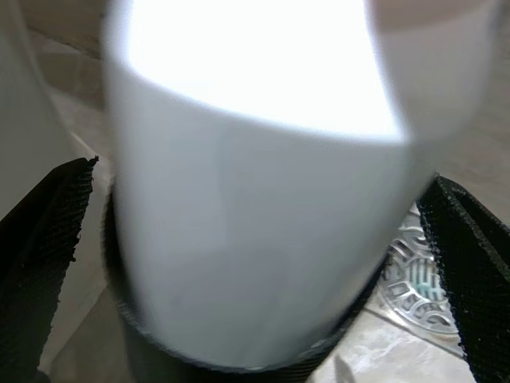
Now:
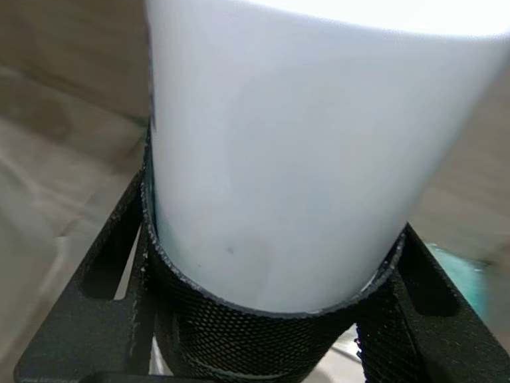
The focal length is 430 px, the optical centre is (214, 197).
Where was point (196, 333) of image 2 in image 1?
on the gripper
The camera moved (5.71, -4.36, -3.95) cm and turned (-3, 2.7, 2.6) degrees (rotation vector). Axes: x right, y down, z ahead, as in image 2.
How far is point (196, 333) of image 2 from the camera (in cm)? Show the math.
In image 1: it moves with the camera, so can't triangulate
Depth by eye ≈ 9.0 cm
